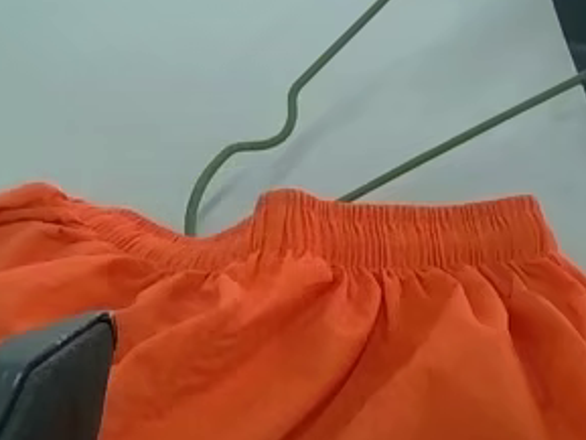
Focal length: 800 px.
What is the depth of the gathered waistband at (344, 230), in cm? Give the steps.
Real size ≈ 18.8 cm
Edge pixels: (90, 230), (548, 230)
Size in pixels = 548 - 90 = 458 px
Depth = focal length · real size / size in pixels = 800 · 18.8 / 458 = 32.8 cm
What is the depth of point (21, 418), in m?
0.071
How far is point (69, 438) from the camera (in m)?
0.084
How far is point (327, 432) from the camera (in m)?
0.263
